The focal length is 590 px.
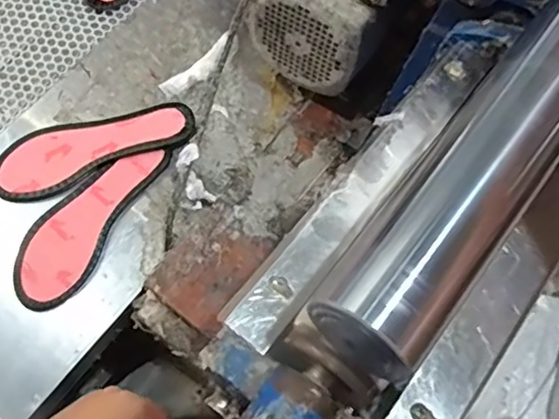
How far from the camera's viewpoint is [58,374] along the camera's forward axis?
21.90 inches

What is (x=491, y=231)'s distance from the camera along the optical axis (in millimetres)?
306

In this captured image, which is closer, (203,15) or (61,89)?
(61,89)

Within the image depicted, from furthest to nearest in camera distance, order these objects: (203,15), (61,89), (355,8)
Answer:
1. (203,15)
2. (61,89)
3. (355,8)

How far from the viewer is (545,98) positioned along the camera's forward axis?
0.34 meters

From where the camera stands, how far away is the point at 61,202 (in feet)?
2.04

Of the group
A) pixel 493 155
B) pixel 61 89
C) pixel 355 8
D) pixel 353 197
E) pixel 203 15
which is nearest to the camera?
pixel 493 155

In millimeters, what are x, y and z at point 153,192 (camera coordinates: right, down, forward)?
(-143, -20, 651)

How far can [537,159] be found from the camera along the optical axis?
329 millimetres

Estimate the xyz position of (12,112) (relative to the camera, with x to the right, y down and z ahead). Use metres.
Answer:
(-0.337, -0.122, 0.696)

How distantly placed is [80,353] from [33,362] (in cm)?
4.8

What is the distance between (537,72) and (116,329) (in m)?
0.45

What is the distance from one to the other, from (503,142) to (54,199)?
0.47 meters

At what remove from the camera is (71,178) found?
632 mm

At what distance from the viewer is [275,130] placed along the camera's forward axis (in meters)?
0.70

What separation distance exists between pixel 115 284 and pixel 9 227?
0.443 ft

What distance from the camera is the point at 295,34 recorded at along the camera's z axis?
0.63m

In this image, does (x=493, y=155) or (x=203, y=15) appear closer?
(x=493, y=155)

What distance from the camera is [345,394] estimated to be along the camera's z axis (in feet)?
1.10

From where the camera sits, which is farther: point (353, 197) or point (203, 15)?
point (203, 15)

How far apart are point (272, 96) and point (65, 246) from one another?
0.31m

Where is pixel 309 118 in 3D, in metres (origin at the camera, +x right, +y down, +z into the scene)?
(0.032, -0.107, 0.701)

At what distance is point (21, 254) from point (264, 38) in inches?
14.07
